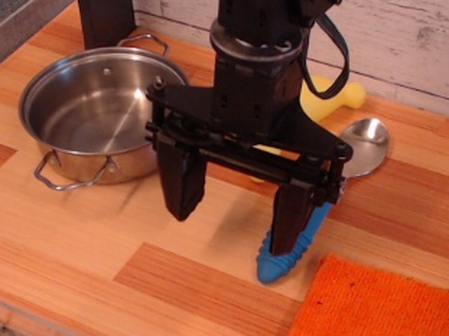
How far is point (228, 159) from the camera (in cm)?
41.7
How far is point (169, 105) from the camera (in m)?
0.41
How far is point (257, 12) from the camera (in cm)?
35.6
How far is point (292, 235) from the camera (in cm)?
41.7
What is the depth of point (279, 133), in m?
0.40
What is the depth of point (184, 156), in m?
0.42
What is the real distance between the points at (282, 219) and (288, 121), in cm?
4.6
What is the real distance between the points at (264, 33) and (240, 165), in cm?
7.7
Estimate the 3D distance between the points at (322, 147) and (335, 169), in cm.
1.2
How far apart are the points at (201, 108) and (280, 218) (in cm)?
6.3
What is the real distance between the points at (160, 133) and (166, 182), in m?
0.03
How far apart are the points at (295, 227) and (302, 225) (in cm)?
0.3
